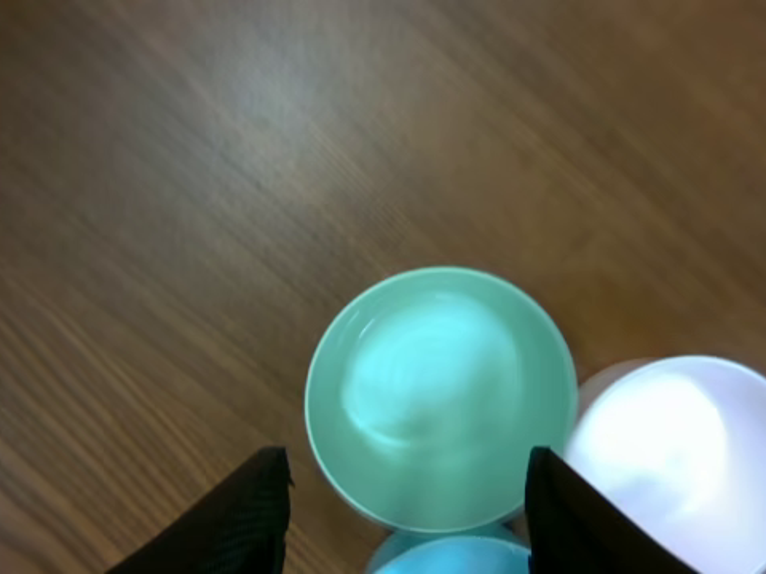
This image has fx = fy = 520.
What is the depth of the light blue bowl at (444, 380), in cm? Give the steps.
True size: about 13.9 cm
Edge pixels: (360, 511), (514, 288)
Size in pixels = sqrt((514 - 360)^2 + (511 - 288)^2) = 271 px
Distance from the camera = focal length * true size / size in pixels = 520 * 13.9 / 271 = 26.7 cm
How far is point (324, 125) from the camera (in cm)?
26.0
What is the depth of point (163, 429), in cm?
26.7
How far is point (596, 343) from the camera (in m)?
0.277
